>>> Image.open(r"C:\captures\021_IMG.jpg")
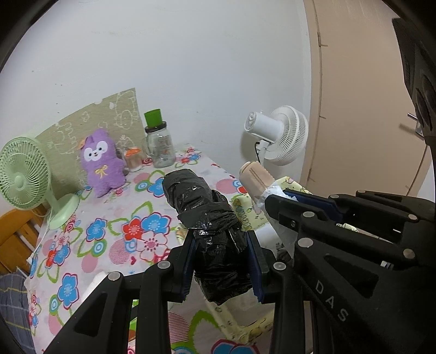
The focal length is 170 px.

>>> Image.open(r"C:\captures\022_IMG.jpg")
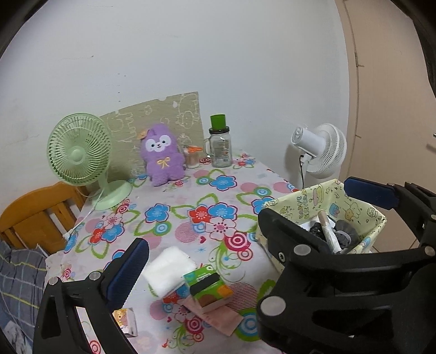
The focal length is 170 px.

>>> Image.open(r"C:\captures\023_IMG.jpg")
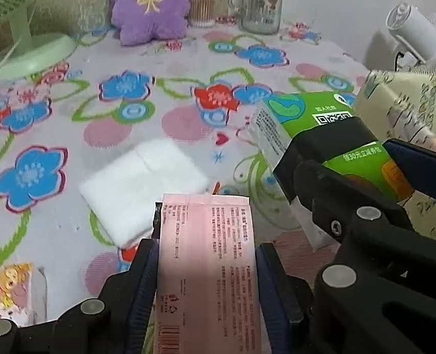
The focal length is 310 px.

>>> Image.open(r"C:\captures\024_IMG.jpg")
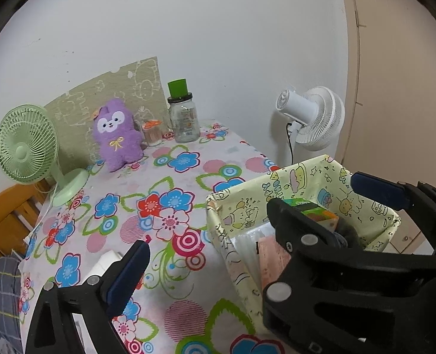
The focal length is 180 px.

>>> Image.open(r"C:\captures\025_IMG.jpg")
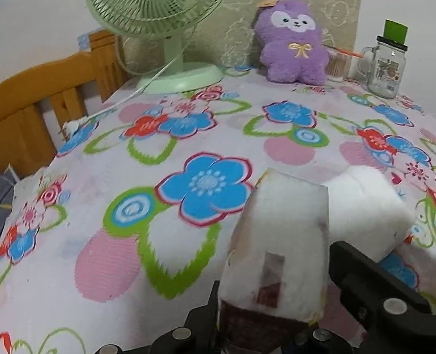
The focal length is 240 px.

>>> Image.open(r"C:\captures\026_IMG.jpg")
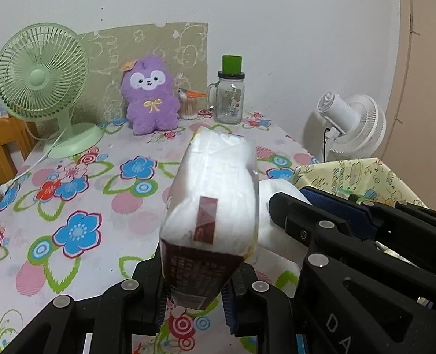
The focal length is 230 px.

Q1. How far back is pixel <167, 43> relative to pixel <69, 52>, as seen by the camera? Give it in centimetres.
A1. 24.0 centimeters.

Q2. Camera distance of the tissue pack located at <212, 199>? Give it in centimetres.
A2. 6.0 centimeters.

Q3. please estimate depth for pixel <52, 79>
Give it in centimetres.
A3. 31.9 centimeters.

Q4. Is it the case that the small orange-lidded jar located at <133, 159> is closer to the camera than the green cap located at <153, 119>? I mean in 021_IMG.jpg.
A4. No.

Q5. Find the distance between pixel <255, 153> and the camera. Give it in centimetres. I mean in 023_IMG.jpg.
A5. 29.9 centimeters.

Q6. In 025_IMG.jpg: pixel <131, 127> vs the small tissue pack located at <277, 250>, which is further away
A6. Pixel <131, 127>.

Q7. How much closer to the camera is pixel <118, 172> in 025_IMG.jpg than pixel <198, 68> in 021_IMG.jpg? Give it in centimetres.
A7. 30.1 centimeters.

